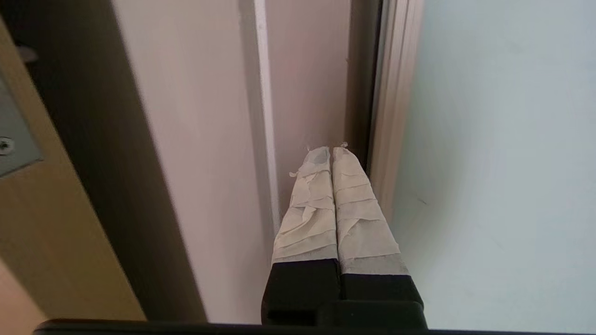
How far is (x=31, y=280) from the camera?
16.4cm

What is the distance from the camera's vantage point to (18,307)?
0.168 meters

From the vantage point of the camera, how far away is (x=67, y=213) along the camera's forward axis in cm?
17.8

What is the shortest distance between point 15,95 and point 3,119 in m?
0.013

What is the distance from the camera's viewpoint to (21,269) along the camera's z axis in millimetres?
159

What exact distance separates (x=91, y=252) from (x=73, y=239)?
0.059ft

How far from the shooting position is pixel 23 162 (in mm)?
152

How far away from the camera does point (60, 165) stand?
170 millimetres

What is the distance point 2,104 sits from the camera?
0.141 m

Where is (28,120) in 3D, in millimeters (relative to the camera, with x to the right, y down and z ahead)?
(-137, -27, 152)

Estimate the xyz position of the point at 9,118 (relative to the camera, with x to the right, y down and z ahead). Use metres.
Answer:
(-0.139, -0.026, 0.144)

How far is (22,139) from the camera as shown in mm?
150

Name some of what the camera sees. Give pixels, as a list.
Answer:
- glass [502,163]
- pale side panel [307,93]
